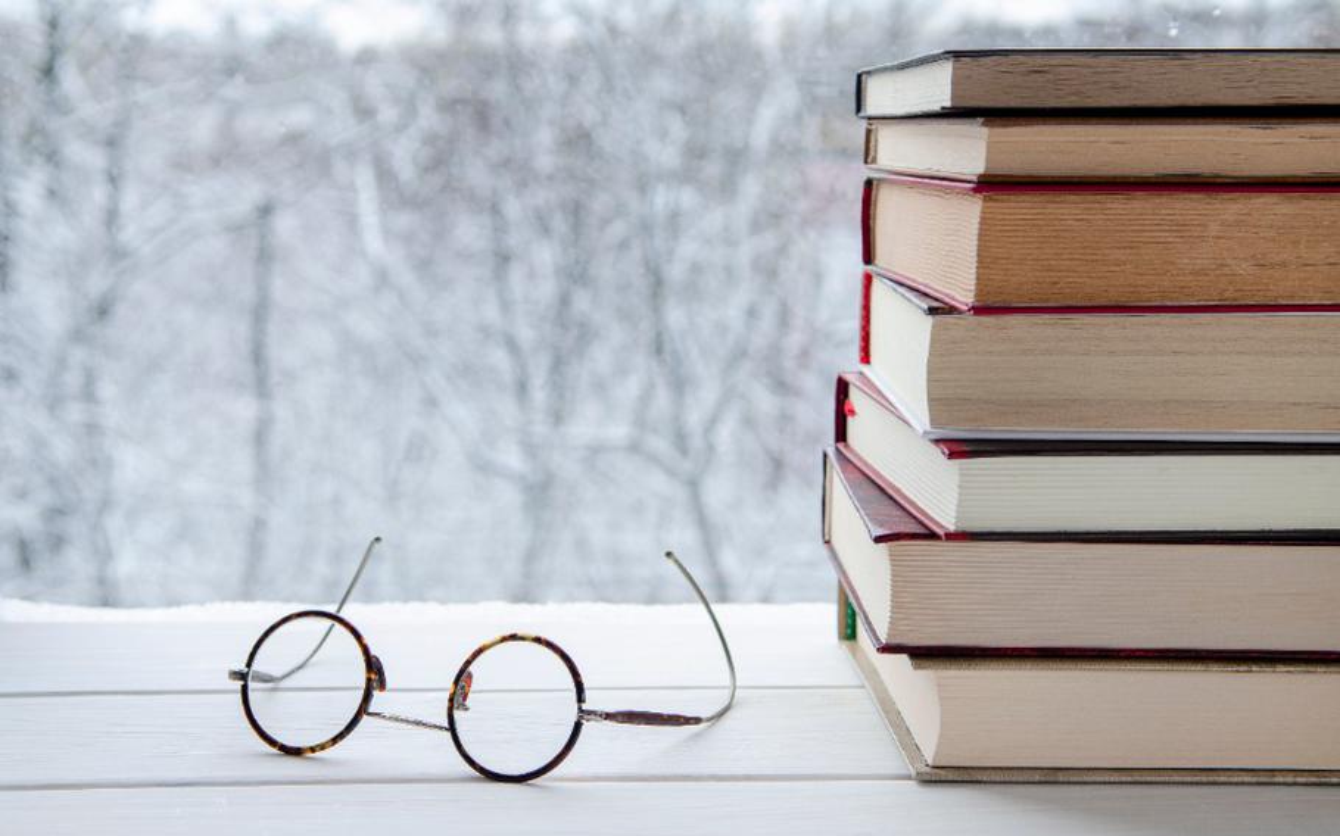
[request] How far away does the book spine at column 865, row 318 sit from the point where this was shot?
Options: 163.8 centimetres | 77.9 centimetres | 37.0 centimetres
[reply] 77.9 centimetres
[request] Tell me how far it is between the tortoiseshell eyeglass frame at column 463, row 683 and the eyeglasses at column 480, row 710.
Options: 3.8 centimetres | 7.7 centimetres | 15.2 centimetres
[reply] 3.8 centimetres
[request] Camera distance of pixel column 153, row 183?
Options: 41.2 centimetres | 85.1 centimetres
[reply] 85.1 centimetres
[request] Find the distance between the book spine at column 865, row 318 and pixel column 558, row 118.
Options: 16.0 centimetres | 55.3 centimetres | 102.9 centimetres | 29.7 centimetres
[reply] 16.0 centimetres
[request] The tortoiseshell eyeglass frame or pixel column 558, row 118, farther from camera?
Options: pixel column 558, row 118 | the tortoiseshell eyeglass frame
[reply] pixel column 558, row 118
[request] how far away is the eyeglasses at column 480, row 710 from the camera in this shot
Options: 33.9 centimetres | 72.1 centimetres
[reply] 72.1 centimetres
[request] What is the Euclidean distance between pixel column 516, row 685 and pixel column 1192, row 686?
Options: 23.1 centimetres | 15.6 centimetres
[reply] 23.1 centimetres
